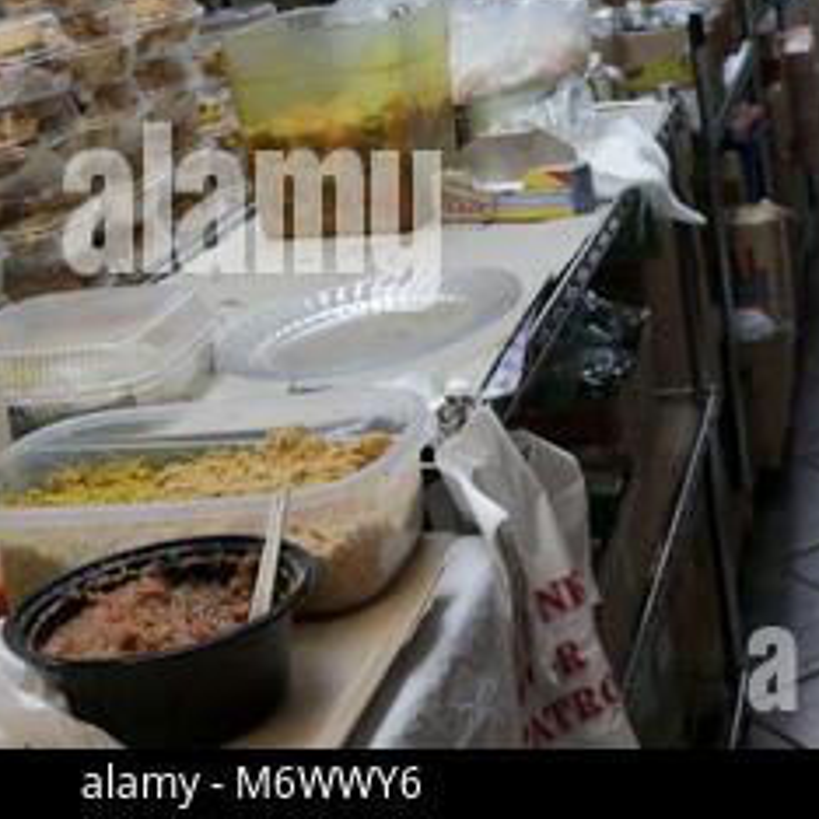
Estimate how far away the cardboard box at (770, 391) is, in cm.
340.8
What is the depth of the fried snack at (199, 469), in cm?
127.4
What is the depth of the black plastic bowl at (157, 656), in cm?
98.7
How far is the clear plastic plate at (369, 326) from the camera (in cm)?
171.4
